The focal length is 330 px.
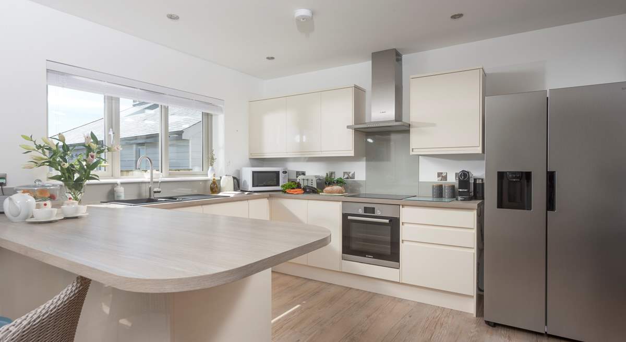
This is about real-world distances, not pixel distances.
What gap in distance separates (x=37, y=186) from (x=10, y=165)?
499 millimetres

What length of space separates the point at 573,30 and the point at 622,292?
7.02 ft

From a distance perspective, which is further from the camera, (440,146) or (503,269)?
(440,146)

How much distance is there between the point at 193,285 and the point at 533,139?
2.54m

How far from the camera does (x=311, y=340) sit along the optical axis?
2279 millimetres

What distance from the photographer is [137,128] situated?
332cm

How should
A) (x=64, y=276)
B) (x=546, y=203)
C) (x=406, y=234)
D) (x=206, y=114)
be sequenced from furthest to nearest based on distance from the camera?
(x=206, y=114), (x=406, y=234), (x=546, y=203), (x=64, y=276)

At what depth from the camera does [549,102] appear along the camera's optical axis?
2346mm

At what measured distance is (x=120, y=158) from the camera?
10.3 ft

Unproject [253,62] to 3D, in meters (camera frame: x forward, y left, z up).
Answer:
(3.86, 0.69, 1.26)

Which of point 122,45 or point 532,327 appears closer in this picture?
point 532,327

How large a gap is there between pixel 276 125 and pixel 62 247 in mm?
3172

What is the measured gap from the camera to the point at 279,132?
4.07 metres

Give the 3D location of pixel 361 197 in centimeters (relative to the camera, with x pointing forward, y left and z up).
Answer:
(326, -47, -26)

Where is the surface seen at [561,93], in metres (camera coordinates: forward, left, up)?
(2.32, -1.74, 0.54)

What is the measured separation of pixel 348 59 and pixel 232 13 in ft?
4.98

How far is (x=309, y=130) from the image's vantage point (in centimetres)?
385

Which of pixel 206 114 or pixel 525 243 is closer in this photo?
pixel 525 243

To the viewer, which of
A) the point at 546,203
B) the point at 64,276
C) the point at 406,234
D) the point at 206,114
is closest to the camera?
the point at 64,276

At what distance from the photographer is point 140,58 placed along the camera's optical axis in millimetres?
3121

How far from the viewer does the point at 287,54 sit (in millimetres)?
3570

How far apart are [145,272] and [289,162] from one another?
11.9 feet

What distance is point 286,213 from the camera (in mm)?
3678
